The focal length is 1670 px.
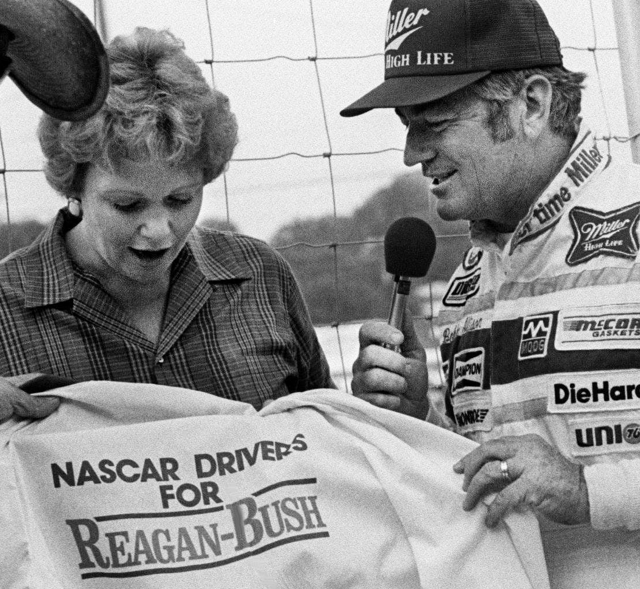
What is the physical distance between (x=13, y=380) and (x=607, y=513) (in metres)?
0.87

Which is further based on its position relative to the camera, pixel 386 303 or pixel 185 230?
pixel 386 303

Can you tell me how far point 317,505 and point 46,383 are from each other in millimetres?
433

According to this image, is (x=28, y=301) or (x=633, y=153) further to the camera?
(x=633, y=153)

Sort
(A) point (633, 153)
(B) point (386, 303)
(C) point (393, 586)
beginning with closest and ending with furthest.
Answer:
(C) point (393, 586), (A) point (633, 153), (B) point (386, 303)

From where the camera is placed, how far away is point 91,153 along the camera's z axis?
269cm

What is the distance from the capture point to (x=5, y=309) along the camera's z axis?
2.63m

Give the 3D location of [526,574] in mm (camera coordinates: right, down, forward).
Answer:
(294, 399, 2370)

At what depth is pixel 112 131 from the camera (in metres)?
2.66

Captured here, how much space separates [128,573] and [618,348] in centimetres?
79

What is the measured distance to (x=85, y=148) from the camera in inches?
106

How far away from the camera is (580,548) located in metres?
2.51

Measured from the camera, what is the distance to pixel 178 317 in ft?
8.84

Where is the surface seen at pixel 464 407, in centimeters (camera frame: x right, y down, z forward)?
(24, 19, 275)

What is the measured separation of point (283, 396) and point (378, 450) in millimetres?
312

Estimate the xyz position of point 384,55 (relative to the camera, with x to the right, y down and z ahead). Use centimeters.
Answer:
(11, -39, 279)

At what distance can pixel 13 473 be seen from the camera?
2282mm

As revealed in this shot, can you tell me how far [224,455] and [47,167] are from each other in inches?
25.8

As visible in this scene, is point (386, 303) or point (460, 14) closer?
point (460, 14)

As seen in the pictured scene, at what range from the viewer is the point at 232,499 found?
2.38m

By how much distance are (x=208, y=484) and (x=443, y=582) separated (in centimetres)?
36

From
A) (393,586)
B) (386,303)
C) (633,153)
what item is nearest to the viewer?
(393,586)

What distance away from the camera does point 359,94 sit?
331 cm
